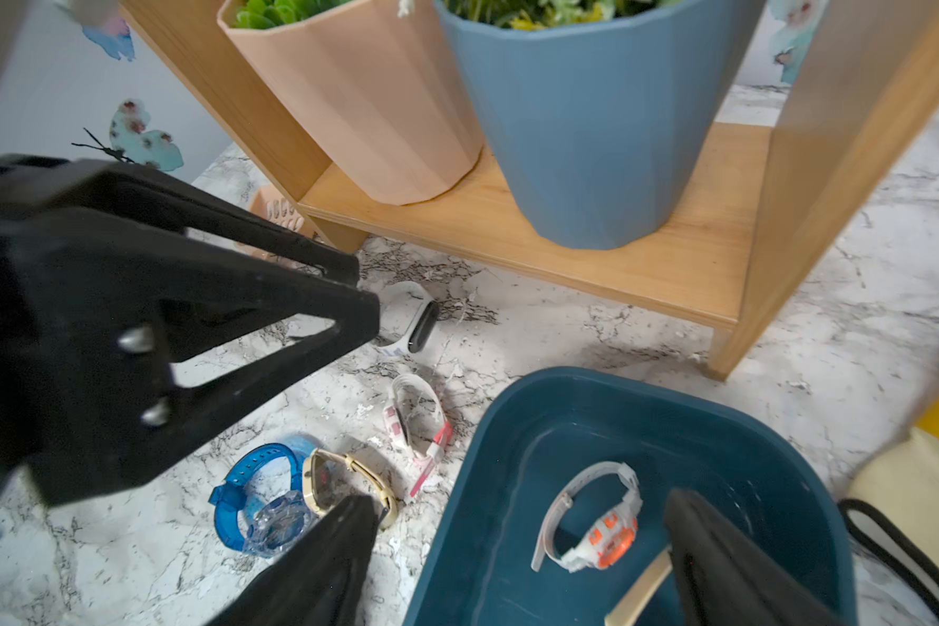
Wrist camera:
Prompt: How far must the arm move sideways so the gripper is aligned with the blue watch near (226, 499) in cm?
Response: 20.6 to the left

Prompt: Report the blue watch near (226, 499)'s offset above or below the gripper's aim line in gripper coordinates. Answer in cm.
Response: 14.0 down

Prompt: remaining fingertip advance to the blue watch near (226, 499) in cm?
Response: 10.9

